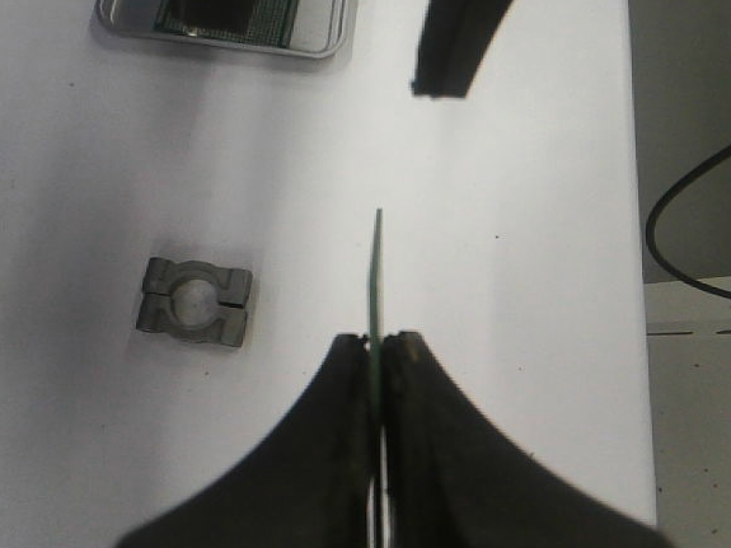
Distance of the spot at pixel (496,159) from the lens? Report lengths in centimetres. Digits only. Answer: 35.9
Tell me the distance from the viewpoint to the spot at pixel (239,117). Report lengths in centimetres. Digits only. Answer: 35.6
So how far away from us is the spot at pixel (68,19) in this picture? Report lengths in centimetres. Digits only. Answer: 36.3
